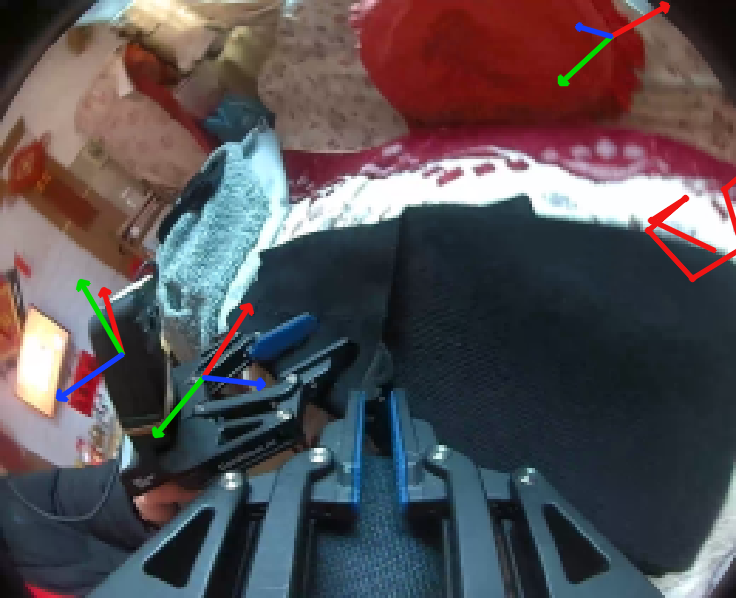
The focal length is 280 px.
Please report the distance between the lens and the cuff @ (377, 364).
0.153 m
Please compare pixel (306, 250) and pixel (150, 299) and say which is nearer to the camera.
Pixel (150, 299)
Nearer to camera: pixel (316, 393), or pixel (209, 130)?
Pixel (316, 393)
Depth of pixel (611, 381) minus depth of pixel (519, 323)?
-0.038 m
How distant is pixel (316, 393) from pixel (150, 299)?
0.113 m
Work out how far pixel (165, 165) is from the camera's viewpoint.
1.040 m
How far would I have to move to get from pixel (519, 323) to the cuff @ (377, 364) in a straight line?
0.076 m
